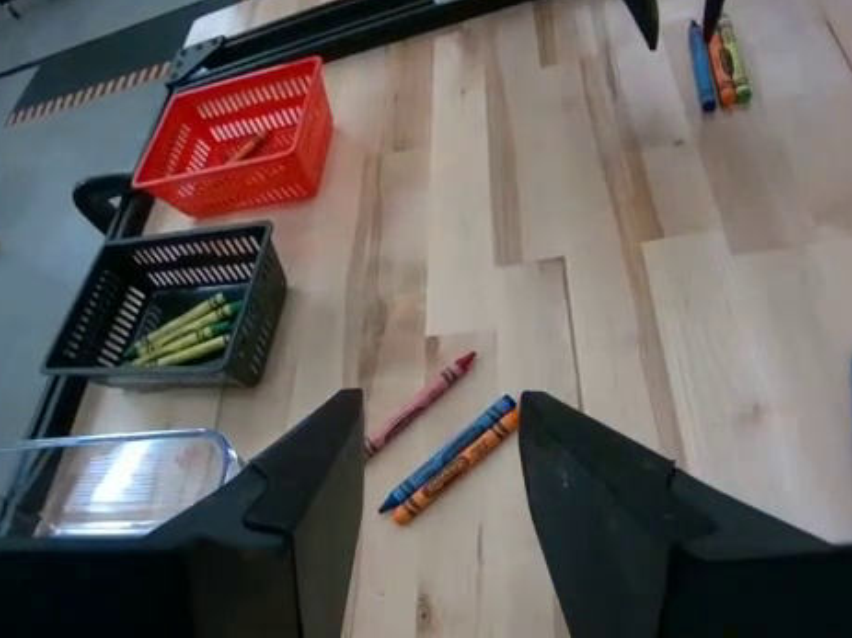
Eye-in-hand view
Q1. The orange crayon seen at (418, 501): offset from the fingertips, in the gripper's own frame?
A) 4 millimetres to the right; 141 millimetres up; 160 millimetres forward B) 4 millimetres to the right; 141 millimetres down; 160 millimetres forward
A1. B

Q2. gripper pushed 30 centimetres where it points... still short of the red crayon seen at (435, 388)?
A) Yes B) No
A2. B

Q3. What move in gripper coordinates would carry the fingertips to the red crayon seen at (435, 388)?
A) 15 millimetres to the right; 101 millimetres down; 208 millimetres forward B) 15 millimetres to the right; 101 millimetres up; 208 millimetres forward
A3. A

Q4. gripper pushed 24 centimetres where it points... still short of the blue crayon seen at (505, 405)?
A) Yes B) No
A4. B

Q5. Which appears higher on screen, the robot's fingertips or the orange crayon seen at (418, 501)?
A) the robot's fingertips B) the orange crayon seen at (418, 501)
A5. A

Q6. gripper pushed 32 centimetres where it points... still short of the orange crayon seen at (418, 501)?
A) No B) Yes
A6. A

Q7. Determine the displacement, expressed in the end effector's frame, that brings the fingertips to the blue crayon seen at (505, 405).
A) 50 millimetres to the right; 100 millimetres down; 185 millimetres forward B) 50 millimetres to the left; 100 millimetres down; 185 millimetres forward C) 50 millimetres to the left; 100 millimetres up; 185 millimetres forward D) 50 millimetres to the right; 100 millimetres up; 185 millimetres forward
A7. A

